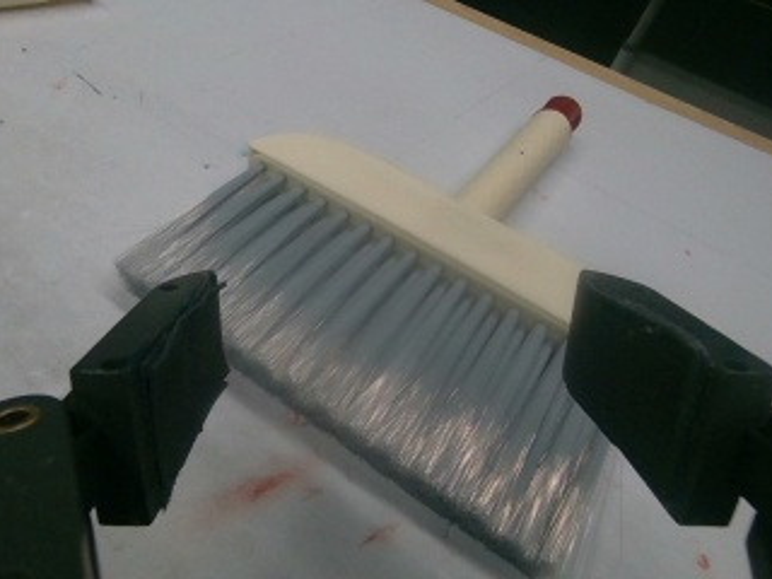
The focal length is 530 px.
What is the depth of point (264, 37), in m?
0.32
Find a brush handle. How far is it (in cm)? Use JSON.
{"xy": [498, 186], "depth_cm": 21.5}
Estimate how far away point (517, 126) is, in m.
0.30
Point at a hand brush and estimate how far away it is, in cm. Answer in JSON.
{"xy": [399, 302], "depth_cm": 16.7}
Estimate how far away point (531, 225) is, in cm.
23.4
